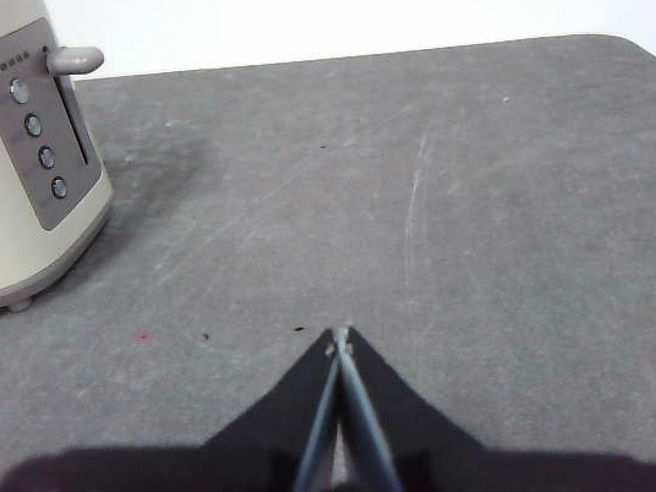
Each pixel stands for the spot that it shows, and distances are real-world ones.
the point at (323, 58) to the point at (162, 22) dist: 0.21 m
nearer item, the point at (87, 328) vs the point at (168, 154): The point at (87, 328)
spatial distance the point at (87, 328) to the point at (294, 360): 0.13 m
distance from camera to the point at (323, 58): 0.73 m
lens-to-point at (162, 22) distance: 0.72 m
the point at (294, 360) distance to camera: 0.29 m
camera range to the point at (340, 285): 0.34 m
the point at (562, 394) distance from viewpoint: 0.26 m
